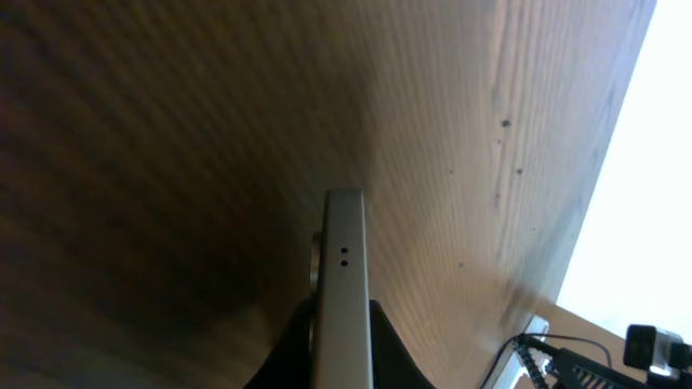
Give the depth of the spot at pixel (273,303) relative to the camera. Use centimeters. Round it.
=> Estimated at 10 cm.
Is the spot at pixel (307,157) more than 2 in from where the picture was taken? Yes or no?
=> Yes.
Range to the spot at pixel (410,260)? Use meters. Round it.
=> I'd estimate 0.16 m.
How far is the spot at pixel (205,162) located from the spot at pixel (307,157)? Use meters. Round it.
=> Around 0.03 m, point to point.
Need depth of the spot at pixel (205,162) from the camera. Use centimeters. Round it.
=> The depth is 7 cm.
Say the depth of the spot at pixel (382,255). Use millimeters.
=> About 137 mm from the camera.
